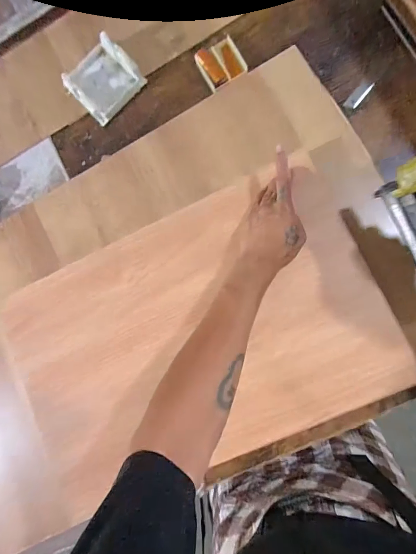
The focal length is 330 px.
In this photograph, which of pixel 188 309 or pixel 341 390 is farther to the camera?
pixel 188 309

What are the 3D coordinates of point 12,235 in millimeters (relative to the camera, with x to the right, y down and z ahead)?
(-355, -75, 593)

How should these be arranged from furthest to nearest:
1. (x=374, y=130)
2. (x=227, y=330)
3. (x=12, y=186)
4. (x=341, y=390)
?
1. (x=12, y=186)
2. (x=374, y=130)
3. (x=341, y=390)
4. (x=227, y=330)

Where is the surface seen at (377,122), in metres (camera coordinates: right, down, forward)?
(0.270, -0.247, 0.522)

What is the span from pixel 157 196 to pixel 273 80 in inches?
10.69

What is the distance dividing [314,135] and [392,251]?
0.22m

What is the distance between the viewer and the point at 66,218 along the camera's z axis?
0.57 meters

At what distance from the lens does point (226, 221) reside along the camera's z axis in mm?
516

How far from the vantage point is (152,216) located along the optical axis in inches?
22.73

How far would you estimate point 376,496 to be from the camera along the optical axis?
17.26 inches

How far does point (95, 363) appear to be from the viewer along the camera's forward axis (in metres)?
0.54

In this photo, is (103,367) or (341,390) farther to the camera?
(103,367)

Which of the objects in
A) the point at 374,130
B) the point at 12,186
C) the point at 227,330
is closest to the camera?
the point at 227,330

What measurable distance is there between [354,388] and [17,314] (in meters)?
0.56

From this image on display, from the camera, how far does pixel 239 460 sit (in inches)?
20.26

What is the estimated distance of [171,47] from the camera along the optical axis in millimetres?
569

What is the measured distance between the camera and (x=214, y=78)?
554 millimetres

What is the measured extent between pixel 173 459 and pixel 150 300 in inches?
11.26

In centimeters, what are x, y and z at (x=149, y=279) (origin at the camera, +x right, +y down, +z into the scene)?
(-9.7, 0.4, 54.2)

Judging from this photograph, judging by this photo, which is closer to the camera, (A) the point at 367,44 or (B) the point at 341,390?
(B) the point at 341,390

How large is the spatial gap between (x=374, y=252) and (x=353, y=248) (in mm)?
59

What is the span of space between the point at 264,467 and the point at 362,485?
17.4 centimetres

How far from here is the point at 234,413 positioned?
1.627ft
